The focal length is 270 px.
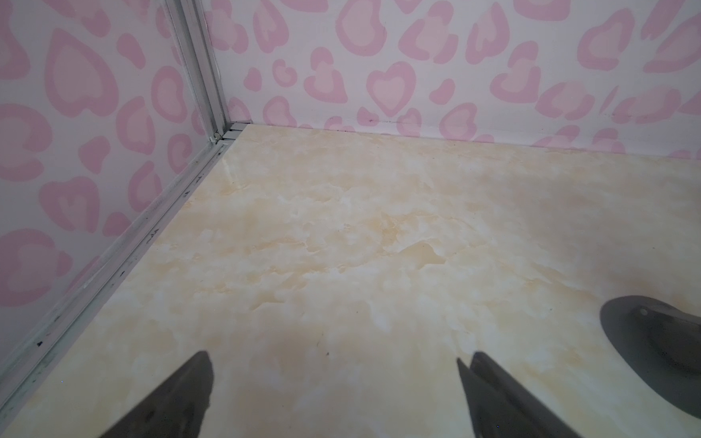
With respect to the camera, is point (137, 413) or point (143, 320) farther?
point (143, 320)

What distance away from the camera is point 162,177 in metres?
0.37

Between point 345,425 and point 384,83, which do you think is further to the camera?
point 384,83

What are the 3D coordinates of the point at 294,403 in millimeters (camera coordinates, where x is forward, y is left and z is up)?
(173, 37, -112)

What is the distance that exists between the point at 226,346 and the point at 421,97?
0.40 metres

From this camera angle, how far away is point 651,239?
0.954 feet

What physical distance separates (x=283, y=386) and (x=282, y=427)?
0.85 inches

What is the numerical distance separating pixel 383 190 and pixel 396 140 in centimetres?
12.0

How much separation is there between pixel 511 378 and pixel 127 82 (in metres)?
0.43

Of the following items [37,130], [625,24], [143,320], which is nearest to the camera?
[143,320]

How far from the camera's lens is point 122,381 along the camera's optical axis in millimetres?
175

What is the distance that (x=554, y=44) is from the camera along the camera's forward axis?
14.20 inches

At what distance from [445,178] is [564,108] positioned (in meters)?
0.23

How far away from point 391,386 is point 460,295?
95 millimetres

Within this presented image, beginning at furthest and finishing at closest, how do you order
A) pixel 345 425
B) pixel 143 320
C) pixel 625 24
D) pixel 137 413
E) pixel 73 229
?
pixel 625 24, pixel 73 229, pixel 143 320, pixel 345 425, pixel 137 413

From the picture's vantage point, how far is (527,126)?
431 millimetres

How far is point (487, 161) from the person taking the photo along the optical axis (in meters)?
0.38

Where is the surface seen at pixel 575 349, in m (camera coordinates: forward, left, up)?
(0.209, -0.167, -0.090)

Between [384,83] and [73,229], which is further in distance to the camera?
[384,83]

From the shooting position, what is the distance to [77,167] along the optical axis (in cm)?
26.0

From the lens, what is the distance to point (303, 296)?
226 millimetres

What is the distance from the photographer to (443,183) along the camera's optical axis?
343mm

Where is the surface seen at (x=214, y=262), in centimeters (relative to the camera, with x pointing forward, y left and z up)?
(24.5, 12.8, -3.8)
